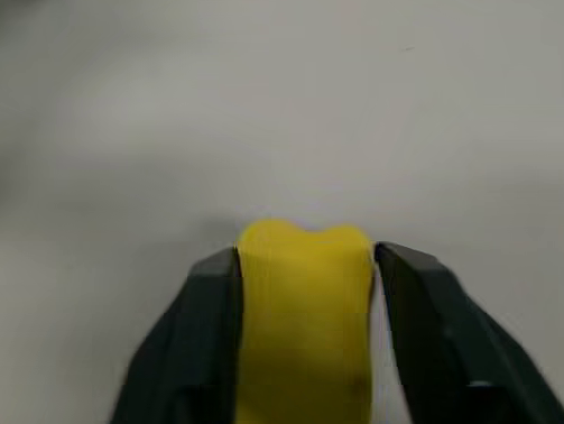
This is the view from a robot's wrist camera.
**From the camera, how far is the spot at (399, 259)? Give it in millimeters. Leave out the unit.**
88

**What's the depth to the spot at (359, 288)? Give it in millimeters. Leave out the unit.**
101

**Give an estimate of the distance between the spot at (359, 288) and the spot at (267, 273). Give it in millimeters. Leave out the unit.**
21

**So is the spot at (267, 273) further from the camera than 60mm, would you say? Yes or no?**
Yes.

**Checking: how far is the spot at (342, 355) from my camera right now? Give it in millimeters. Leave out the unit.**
92

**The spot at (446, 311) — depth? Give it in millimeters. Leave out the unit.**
71

